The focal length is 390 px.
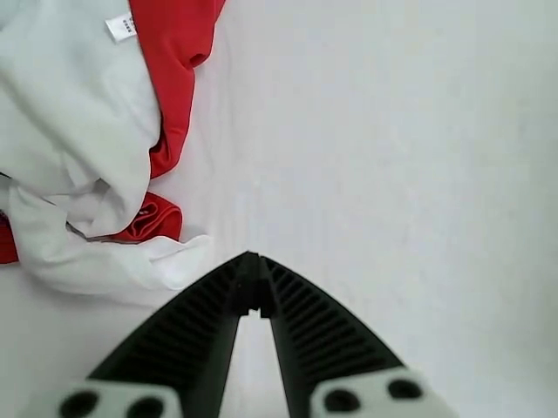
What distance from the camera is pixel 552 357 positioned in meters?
0.249

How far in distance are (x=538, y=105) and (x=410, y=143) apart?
0.263 feet

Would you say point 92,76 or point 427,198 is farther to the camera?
point 427,198

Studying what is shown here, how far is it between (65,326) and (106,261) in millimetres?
95

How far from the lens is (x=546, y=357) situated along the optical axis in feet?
0.817

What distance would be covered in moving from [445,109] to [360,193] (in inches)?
2.95

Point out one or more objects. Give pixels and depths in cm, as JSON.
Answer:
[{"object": "white shirt", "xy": [70, 130], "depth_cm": 21.3}, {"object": "red shirt", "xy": [175, 52], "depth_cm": 23.2}]

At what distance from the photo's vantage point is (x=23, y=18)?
0.752ft

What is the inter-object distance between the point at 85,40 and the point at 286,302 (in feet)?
0.688

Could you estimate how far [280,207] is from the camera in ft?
0.869

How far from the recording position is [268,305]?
116mm

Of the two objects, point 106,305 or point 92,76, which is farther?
point 106,305

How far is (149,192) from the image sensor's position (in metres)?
0.274

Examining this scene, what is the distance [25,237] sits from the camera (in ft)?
0.736

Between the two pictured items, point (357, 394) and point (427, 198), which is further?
point (427, 198)

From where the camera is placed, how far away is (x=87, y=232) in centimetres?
24.4

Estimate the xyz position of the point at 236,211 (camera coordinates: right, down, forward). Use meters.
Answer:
(-0.029, 0.002, 0.268)

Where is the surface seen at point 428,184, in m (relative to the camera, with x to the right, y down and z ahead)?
(0.097, -0.015, 0.254)
